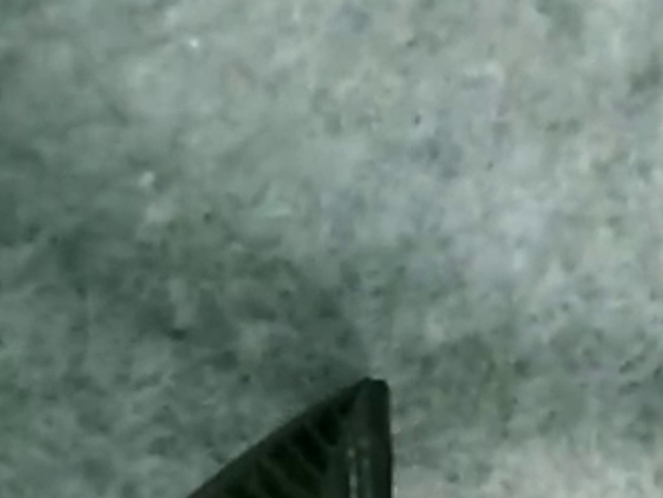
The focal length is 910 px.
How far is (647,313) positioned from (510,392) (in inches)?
0.83

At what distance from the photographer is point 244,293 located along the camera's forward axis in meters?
0.122

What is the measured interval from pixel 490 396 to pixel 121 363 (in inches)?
1.93

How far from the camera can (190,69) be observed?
11.7 cm

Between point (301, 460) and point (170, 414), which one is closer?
point (301, 460)

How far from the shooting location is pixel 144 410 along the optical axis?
0.127 metres

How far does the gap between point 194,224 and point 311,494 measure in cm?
3.9

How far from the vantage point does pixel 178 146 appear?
0.391 ft

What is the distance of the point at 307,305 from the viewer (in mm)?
121

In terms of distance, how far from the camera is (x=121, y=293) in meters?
0.124

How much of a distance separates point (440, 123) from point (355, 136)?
1.1 centimetres

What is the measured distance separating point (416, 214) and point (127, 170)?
3.7 centimetres

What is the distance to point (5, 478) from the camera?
0.132m

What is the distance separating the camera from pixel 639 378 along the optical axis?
117 millimetres

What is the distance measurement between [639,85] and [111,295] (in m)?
0.073

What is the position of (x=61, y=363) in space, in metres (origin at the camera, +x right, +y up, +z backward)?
(-0.035, -0.015, -0.127)

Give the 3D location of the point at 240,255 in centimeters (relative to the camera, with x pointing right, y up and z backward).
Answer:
(-1.2, -0.1, -12.1)

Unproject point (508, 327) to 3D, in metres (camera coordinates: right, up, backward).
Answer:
(0.023, -0.010, -0.118)

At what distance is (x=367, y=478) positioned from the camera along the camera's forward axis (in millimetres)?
109

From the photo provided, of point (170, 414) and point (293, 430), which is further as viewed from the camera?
point (170, 414)
